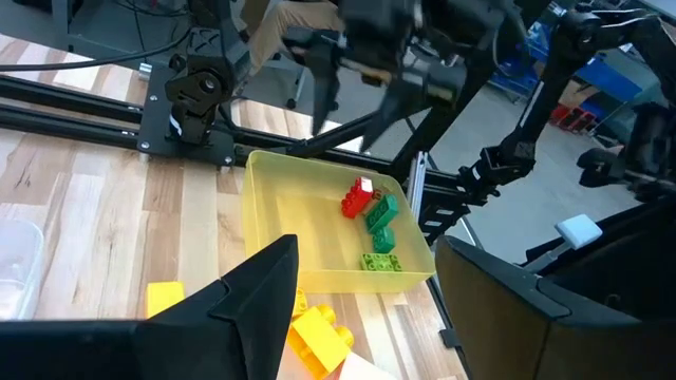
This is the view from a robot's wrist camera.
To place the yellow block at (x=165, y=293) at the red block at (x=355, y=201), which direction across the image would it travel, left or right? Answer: right
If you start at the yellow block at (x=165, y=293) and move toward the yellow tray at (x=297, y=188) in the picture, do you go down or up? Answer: up
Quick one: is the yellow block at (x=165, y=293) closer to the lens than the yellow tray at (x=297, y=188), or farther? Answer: closer
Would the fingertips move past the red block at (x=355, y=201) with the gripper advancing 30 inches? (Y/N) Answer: Y
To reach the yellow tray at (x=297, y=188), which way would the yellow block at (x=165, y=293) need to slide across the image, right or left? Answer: right
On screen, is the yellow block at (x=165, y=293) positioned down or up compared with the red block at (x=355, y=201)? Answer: down
